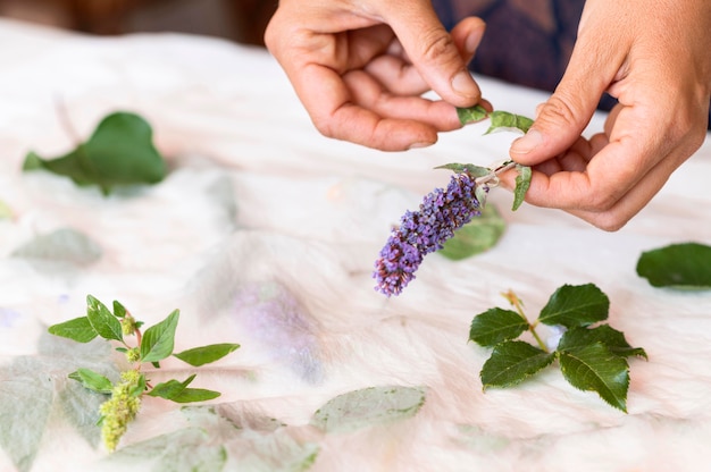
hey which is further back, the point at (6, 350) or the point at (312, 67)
The point at (312, 67)
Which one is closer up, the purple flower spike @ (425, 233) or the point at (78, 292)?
The purple flower spike @ (425, 233)
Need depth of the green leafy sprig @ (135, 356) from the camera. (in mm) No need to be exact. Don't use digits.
Six hundred seventy-three millimetres
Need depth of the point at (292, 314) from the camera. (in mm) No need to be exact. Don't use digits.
Seven hundred forty-four millimetres
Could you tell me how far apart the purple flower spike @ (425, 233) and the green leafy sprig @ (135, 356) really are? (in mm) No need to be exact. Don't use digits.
One hundred sixty-two millimetres
